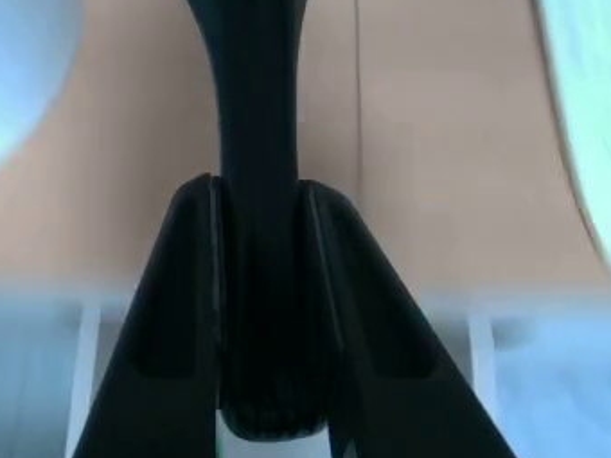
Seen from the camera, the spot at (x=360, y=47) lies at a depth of 0.310m.
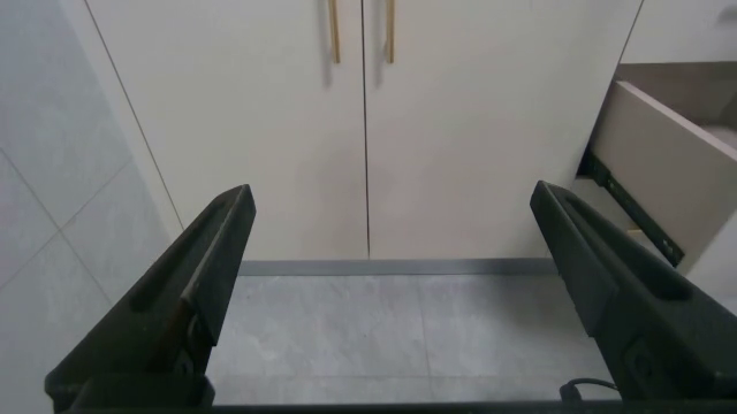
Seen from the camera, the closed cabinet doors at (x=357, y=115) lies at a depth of 0.664m.
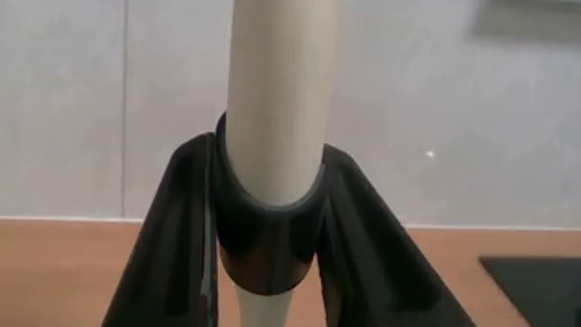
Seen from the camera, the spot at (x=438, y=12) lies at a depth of 0.698m.
